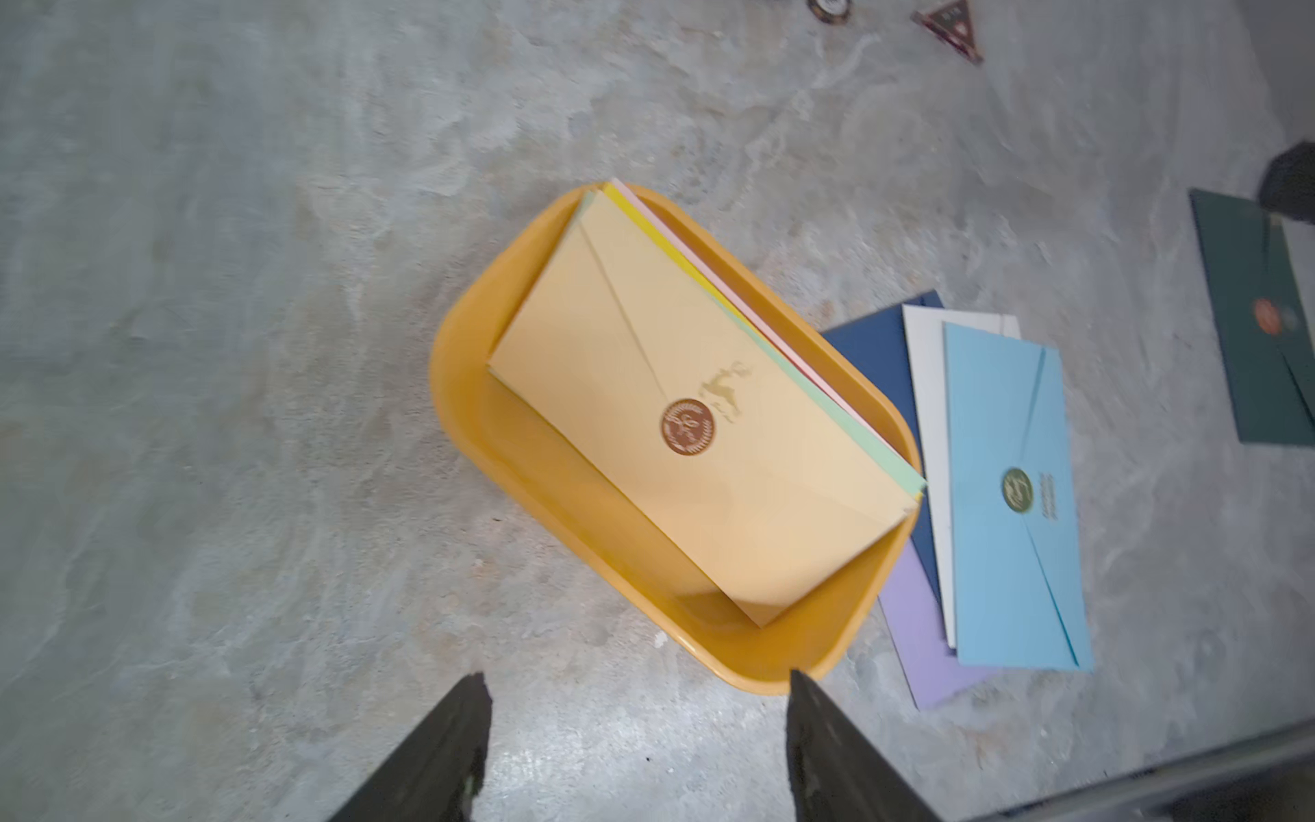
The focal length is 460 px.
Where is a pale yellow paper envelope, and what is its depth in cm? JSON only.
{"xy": [618, 340], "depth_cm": 24.4}
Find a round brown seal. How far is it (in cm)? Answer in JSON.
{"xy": [687, 418], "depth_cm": 24.8}
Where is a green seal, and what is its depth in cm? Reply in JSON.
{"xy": [1016, 486], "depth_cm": 33.3}
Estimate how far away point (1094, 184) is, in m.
0.397
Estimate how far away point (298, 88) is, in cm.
28.1
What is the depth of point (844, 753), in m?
0.069
